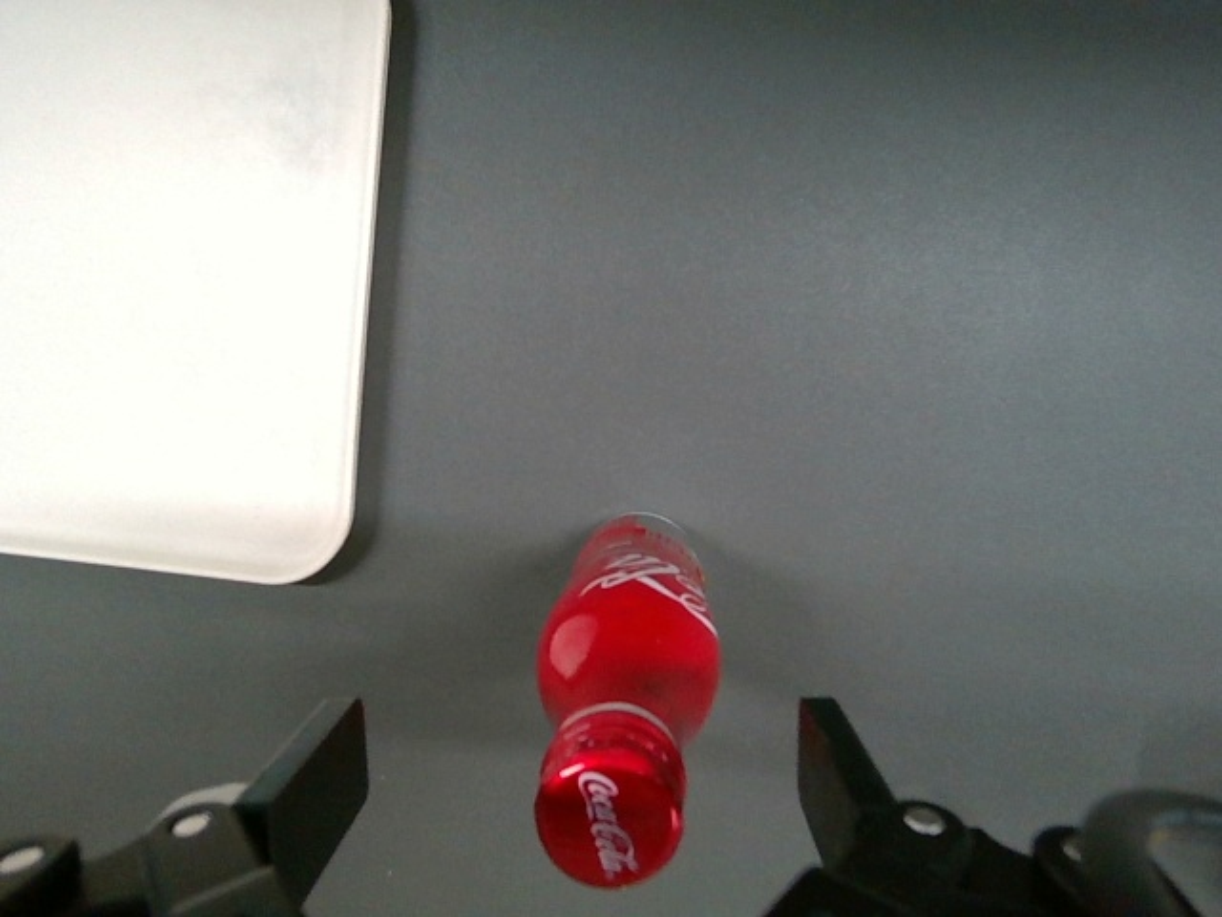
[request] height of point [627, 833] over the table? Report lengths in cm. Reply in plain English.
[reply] Relative to the table, the height of point [627, 833] is 18.5 cm.
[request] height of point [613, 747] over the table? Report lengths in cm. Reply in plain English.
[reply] Point [613, 747] is 18.1 cm above the table.
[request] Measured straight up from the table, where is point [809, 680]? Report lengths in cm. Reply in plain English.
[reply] Measured up from the table, point [809, 680] is at 0.0 cm.
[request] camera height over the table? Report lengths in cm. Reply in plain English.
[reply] The lens's height over the table is 30.8 cm.
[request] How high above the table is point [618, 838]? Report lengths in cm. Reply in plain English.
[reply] Relative to the table, the height of point [618, 838] is 18.5 cm.
